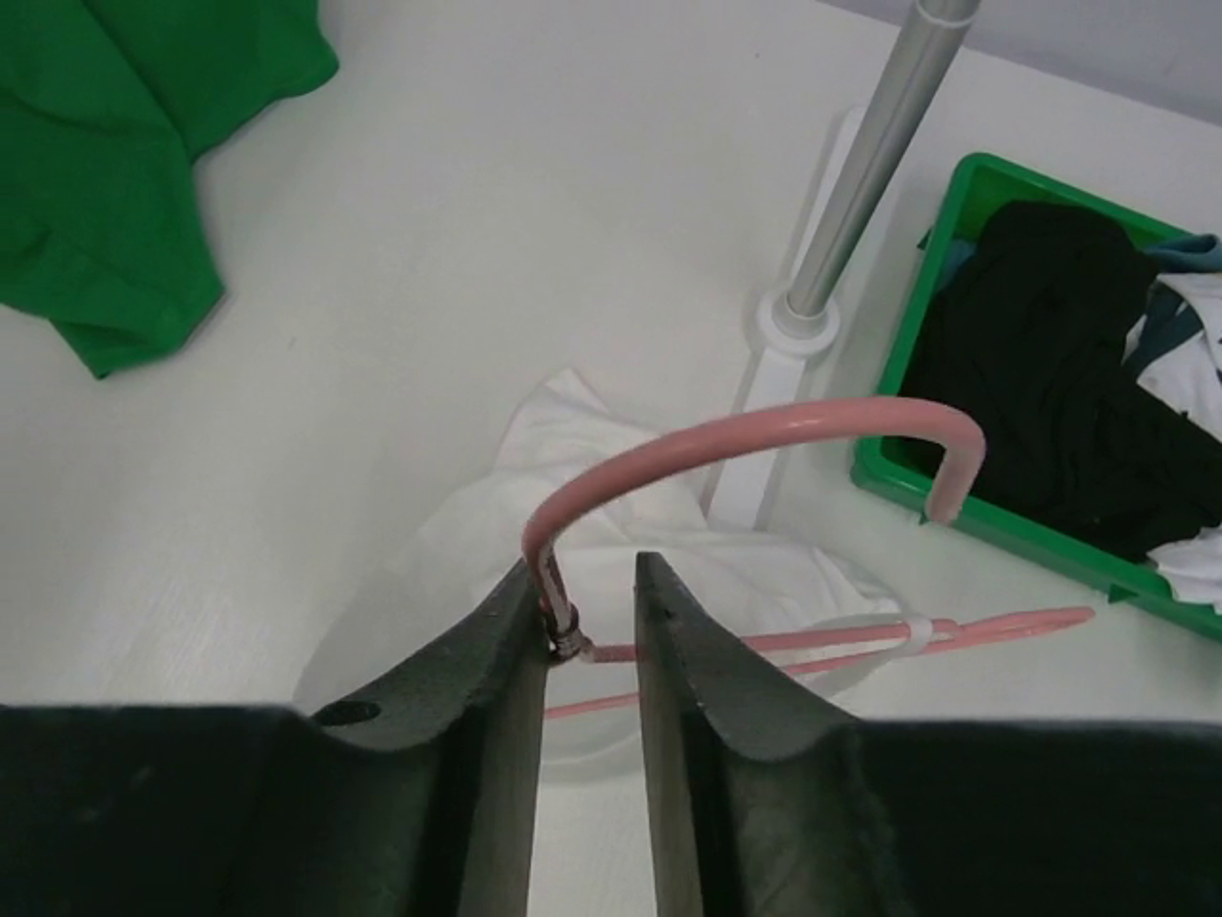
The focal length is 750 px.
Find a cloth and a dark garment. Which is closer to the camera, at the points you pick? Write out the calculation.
Cloth: pixel (121, 90), depth ≈ 48.1 cm
Dark garment: pixel (1020, 348), depth ≈ 41.9 cm
Compare the depths: 41.9 < 48.1
Closer: dark garment
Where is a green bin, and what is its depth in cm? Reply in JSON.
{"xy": [986, 182], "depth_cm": 50.0}
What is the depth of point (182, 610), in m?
0.438
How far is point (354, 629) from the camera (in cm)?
43.6
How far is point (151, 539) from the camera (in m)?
0.449
